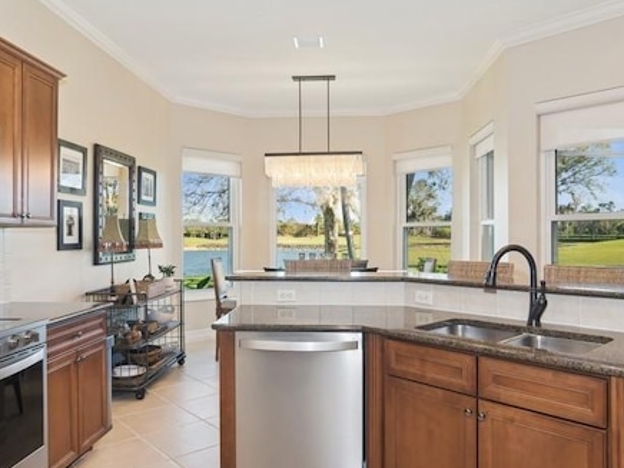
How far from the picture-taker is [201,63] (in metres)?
4.76

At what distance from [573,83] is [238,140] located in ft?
13.0

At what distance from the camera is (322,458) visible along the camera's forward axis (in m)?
2.46

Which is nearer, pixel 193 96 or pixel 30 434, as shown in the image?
pixel 30 434

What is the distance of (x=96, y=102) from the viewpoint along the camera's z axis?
13.6ft

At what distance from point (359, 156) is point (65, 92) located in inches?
101

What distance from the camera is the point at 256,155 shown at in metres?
6.58

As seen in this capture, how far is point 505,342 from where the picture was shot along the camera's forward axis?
2.16m

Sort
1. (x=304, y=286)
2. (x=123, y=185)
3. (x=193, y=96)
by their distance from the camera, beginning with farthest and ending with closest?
(x=193, y=96)
(x=123, y=185)
(x=304, y=286)

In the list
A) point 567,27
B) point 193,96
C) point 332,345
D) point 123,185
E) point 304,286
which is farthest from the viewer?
point 193,96

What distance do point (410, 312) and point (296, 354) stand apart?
2.25 ft

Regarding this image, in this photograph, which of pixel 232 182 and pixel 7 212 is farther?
pixel 232 182

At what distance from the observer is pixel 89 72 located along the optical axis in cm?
403

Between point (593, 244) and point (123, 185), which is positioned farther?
point (123, 185)

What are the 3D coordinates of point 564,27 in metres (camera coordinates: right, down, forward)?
(1.87, -1.53, 3.74)

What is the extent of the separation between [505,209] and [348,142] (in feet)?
9.18

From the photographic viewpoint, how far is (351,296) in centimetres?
302

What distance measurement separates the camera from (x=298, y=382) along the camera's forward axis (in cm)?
245

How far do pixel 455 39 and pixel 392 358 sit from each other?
117 inches

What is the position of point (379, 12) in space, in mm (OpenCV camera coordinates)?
(488, -1585, 3652)

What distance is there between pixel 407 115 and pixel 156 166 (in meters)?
3.02

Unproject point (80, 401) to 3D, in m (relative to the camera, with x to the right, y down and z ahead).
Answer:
(-1.28, 0.93, 2.91)

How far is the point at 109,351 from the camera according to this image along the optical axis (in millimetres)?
3280
